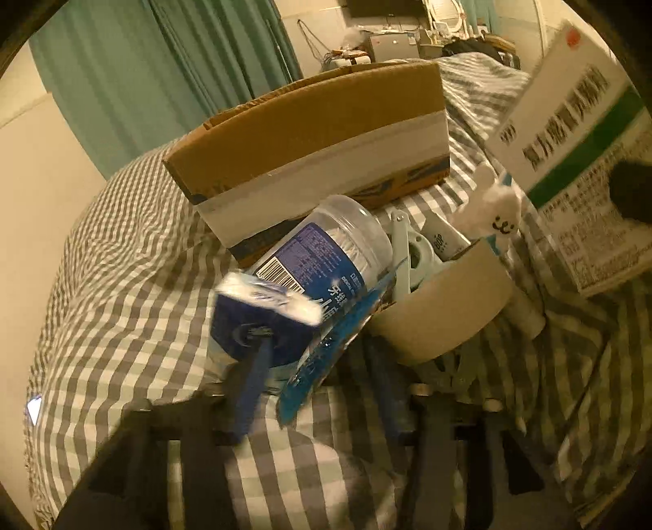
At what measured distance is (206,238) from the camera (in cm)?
25.1

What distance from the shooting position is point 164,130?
3.433ft

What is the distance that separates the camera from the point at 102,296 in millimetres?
171

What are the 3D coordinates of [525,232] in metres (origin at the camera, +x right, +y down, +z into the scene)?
(0.159, -0.035, 0.139)

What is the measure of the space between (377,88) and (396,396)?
17.8 centimetres

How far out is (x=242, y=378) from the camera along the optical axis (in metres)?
0.081

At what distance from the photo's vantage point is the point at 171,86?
1.143 metres

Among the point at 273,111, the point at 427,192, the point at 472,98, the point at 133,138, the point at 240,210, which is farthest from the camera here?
the point at 133,138

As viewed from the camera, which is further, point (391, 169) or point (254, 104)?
point (254, 104)

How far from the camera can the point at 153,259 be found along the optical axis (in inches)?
10.50

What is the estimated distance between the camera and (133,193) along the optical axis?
42.2cm

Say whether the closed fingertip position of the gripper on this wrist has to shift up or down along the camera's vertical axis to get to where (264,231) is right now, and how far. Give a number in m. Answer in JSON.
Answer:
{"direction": "up", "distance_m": 0.071}

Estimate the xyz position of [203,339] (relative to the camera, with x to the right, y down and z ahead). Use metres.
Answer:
(-0.082, 0.044, 0.166)

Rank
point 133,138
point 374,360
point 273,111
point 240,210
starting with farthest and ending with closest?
point 133,138 > point 240,210 > point 273,111 > point 374,360

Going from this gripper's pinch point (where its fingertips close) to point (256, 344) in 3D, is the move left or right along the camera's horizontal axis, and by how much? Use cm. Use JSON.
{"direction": "left", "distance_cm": 2.5}

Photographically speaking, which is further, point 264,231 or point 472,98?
point 472,98

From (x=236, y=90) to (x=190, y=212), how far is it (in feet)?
7.090

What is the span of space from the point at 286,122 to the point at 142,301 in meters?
0.176

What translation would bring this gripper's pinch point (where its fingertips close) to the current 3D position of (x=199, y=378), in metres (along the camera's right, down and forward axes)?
(-0.074, 0.028, 0.006)

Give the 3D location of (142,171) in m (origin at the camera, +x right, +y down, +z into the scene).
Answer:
(-0.431, -0.265, 0.465)

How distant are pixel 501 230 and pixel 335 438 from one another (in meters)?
0.155

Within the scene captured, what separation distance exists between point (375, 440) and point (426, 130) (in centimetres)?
21.5

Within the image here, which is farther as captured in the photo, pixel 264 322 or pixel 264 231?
pixel 264 231

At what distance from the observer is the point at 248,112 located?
12.4 cm

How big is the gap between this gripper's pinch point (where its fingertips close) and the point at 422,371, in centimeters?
6.5

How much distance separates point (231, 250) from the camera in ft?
0.635

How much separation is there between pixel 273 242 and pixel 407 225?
4.08 inches
